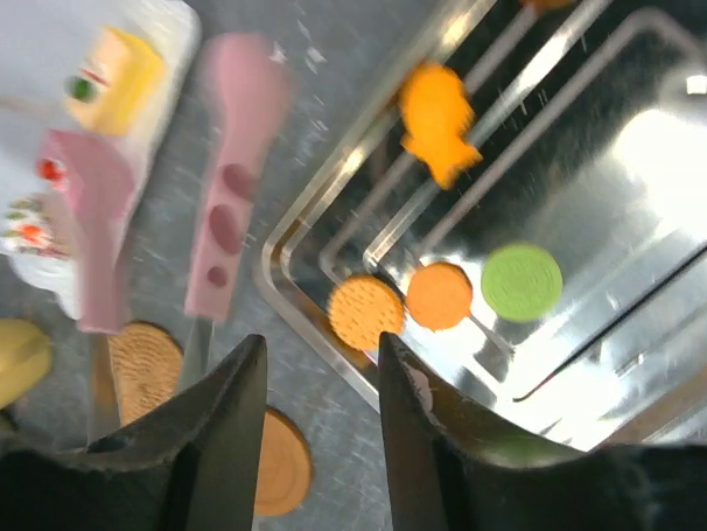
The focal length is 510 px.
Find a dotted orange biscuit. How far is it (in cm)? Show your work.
Position in the image: (365, 314)
Opposite edges: (336, 333), (392, 292)
Apparent size = √((392 − 336)² + (333 − 292)²) = 69 px
True size ≈ 4.7 cm
Depth = focal length × true size / apparent size = 510 × 4.7 / 69 = 34.7 cm
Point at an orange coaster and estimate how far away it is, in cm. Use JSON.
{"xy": [284, 463], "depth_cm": 37.2}
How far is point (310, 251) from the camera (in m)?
0.340
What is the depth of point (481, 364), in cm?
31.4
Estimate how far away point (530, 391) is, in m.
0.306
